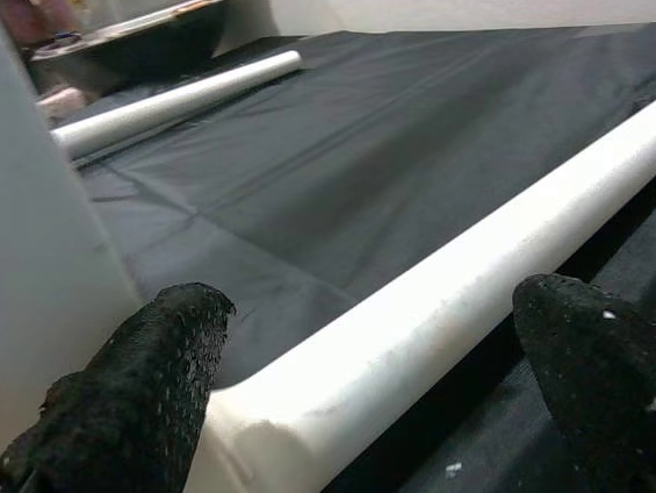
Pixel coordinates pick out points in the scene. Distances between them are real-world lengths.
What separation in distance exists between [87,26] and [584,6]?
836mm

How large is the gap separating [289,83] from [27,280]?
2.050 ft

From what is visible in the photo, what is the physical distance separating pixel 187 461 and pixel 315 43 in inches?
33.81

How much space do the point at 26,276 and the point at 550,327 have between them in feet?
0.299

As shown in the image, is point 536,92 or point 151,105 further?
point 151,105

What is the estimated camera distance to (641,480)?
2.49 inches

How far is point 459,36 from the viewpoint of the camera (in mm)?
633

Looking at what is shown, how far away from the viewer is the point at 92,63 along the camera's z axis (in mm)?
859

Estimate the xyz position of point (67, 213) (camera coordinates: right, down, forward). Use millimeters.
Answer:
(-46, -6, 84)

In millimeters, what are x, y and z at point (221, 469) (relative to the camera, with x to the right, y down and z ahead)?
(-25, 52, 112)

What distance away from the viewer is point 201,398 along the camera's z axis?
0.084 metres

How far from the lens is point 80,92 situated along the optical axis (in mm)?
934

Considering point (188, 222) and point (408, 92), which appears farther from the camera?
point (408, 92)

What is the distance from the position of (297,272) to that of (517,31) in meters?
0.484

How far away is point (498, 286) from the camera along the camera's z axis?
0.167 m

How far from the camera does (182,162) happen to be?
0.497 meters

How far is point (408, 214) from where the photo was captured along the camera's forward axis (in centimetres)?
29.0

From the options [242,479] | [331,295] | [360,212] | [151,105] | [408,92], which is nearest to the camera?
[242,479]

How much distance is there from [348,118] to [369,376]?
375 millimetres

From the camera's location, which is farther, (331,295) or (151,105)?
(151,105)

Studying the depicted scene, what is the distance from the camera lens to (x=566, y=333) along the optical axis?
80 millimetres

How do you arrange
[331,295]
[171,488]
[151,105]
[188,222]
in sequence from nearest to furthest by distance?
[171,488] → [331,295] → [188,222] → [151,105]

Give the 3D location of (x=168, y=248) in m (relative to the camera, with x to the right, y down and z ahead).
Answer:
(-0.114, 0.001, 0.340)
